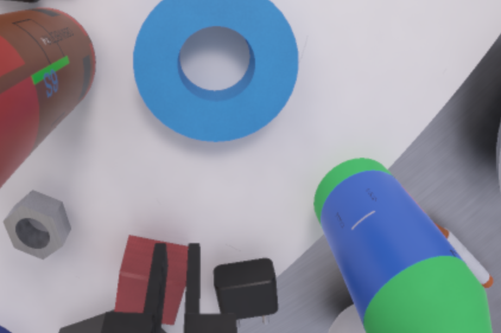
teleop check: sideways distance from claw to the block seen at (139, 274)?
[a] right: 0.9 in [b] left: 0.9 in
b
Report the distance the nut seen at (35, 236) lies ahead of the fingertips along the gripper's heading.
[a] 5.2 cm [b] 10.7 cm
a
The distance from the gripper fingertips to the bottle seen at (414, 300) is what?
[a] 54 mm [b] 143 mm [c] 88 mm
c
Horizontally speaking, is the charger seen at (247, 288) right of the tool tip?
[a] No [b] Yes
b
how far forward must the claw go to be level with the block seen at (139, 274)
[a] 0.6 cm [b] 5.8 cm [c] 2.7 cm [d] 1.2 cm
c
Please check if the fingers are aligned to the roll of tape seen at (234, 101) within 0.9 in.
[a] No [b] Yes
a
